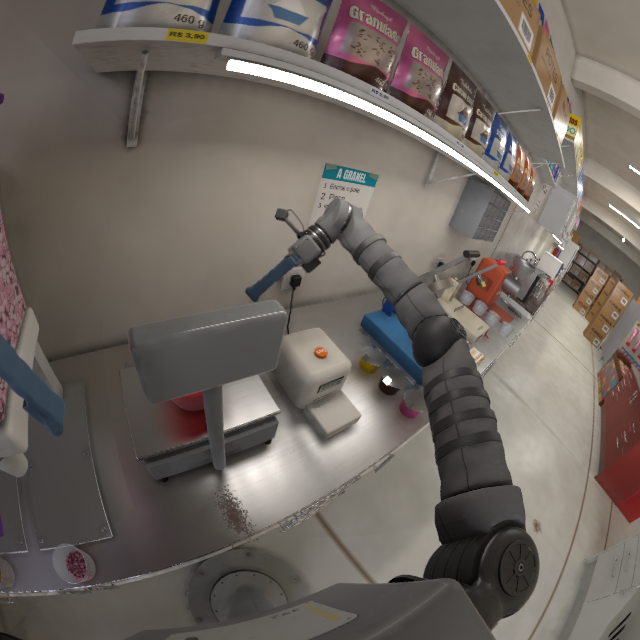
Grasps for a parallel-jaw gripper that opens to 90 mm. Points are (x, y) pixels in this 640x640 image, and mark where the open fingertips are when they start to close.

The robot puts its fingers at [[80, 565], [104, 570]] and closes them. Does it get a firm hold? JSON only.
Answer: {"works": true}

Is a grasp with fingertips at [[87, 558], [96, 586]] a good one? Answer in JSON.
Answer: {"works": false, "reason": "finger_hits_object"}

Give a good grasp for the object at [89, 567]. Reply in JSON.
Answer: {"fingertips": [[89, 585], [90, 546]]}

